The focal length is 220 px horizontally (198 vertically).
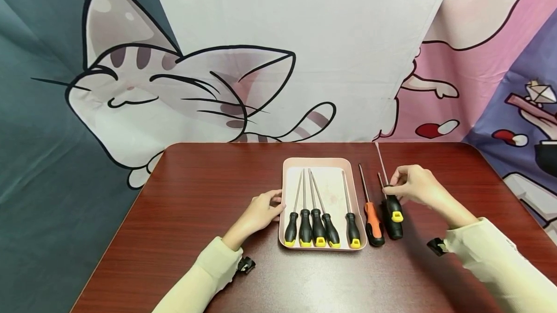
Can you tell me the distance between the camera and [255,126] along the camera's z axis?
0.669 meters

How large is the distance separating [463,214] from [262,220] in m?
0.342

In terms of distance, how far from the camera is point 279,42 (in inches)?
17.39

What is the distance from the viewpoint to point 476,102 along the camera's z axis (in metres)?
0.511

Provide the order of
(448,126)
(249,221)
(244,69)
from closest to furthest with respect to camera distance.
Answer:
(249,221)
(244,69)
(448,126)

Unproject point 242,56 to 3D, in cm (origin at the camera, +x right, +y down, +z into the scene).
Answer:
(-8.0, -24.5, 47.5)

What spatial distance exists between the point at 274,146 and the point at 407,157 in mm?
414

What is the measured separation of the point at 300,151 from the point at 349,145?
0.170 metres

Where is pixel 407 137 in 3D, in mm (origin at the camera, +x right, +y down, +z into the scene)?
(410, -67, 681)

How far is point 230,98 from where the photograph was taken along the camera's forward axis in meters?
0.578

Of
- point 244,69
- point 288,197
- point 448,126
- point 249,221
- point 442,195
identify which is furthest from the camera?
point 448,126

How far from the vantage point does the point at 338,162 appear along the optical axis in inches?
25.67

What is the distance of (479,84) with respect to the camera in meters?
0.469

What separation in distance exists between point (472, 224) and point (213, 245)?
421 mm

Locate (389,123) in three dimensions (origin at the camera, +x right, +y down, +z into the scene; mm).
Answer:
(332, -109, 638)

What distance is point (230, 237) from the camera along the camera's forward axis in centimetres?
41.5

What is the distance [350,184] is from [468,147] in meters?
0.434

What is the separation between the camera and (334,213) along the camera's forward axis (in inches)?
21.12

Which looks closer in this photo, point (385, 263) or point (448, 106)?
point (385, 263)

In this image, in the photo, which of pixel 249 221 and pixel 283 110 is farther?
pixel 283 110

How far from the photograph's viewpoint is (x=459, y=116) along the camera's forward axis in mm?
610

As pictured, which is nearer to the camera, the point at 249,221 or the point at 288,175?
the point at 249,221

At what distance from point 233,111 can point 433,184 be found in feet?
1.669
